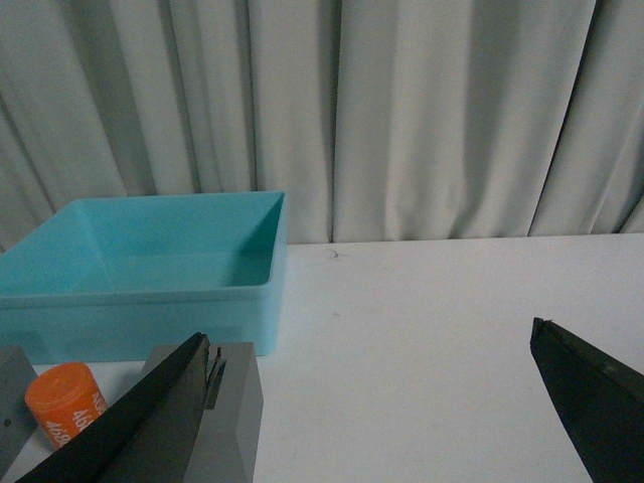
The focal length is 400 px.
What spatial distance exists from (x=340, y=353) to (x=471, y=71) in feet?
1.277

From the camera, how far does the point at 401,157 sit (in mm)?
569

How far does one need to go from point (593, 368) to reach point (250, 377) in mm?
291

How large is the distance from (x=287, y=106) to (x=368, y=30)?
0.443 feet

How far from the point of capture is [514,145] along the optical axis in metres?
0.551

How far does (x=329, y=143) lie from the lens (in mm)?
565

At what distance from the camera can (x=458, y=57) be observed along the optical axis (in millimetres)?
501

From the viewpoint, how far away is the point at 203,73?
49.6cm

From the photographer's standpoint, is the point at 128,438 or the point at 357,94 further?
the point at 357,94

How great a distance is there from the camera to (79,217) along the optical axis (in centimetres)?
58.8

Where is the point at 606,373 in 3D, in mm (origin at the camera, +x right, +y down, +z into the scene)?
(55, 25, 77)

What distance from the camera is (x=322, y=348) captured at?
0.455 meters

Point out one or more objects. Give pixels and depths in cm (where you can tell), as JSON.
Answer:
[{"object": "blue box", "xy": [152, 292]}, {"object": "orange cylinder", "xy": [65, 401], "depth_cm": 30.6}, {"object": "rectangular-recess cube", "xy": [233, 417], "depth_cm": 28.8}]

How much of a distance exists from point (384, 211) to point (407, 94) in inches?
6.90

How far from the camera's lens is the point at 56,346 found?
0.425 metres

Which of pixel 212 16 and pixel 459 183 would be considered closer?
pixel 212 16

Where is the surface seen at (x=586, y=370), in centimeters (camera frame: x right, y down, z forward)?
(5.4, 2.5, 8.1)
